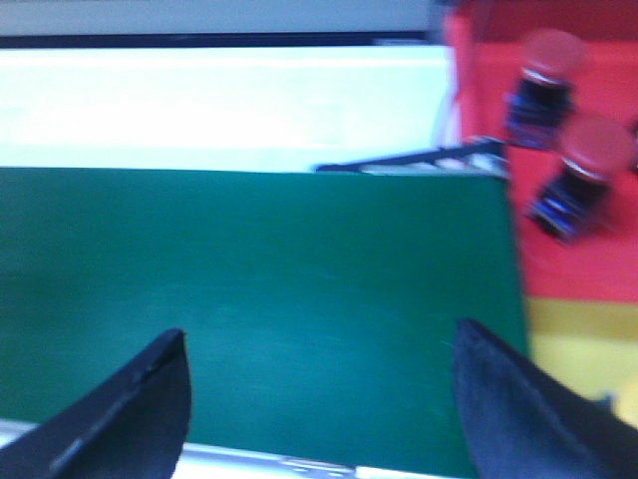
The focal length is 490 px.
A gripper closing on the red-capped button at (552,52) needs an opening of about 3.5 cm.
